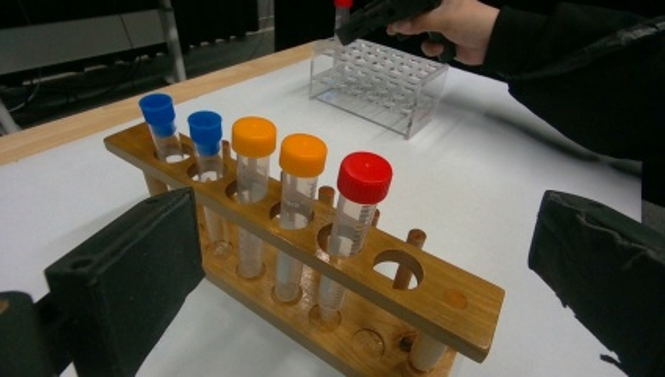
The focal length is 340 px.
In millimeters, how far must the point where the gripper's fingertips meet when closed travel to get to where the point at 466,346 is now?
70

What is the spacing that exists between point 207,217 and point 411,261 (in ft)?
0.418

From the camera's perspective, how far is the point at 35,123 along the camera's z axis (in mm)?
1448

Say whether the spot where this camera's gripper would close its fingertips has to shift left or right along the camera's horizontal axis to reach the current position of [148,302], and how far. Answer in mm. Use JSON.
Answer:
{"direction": "left", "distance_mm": 46}

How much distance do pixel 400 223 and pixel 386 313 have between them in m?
0.101

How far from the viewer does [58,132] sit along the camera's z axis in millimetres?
396

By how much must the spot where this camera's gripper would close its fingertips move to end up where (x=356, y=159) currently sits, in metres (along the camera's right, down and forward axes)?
(0.000, -0.019, 0.022)

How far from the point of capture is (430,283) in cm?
14.8

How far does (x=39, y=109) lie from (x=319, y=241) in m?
1.948

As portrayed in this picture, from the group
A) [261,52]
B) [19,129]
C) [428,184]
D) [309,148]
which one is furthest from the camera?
[261,52]

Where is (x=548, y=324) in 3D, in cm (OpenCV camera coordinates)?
(14.8, 9.3, 23.3)

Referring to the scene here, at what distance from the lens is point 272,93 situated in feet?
1.571

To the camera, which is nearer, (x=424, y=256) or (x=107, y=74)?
(x=424, y=256)

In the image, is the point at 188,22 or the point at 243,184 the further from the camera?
the point at 188,22

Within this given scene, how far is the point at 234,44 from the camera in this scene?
242.7cm

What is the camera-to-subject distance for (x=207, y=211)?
0.682 feet

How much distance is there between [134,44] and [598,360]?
6.278 feet

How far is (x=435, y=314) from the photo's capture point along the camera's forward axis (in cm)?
13.7

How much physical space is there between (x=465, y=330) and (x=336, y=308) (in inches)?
3.18

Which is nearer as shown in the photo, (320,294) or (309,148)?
(309,148)

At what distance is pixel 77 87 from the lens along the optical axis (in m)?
1.736

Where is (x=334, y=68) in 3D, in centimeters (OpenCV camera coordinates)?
(0.3, -15.4, 43.4)

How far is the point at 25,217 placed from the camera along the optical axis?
26.9 cm

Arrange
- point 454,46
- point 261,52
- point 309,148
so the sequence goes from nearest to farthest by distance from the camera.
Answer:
point 309,148
point 454,46
point 261,52

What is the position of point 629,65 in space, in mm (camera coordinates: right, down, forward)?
(295, -123, 336)

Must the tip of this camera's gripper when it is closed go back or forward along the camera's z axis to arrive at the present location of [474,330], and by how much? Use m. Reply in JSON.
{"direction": "forward", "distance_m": 0.019}

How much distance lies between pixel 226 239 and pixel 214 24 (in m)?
2.475
